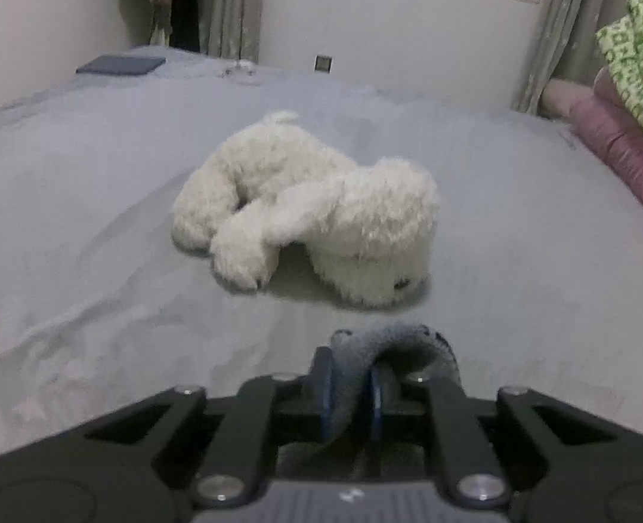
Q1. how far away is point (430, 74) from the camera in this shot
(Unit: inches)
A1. approx. 83.9 in

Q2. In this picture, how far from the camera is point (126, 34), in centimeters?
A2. approx. 201.2 cm

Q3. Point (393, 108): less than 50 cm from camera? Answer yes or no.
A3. no

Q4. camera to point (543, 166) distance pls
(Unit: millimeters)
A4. approx. 806 mm

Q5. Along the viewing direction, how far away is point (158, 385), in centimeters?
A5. approx. 30.1 cm

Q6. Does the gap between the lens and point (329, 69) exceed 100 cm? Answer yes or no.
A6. yes

